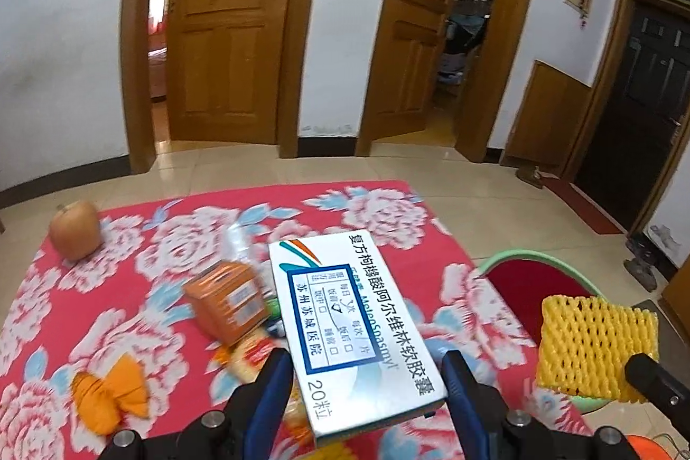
Query: Let me check the distance from the white medicine box at pixel (353,325) to the orange box at pixel (229,306). Give it in cm.
Result: The segment joining the white medicine box at pixel (353,325) and the orange box at pixel (229,306) has a length of 12.7 cm.
Query: need width of the white medicine box at pixel (353,325)
Give it in cm.
Result: The real-world width of the white medicine box at pixel (353,325) is close to 4.9 cm.
Query: Work out how far the white medicine box at pixel (353,325) is from the camera's viewpoint. Give it in cm.
Result: The range from the camera to the white medicine box at pixel (353,325) is 12.1 cm.
Query: Range to the orange box at pixel (229,306), in cm?
Result: The depth at the orange box at pixel (229,306) is 20.9 cm.
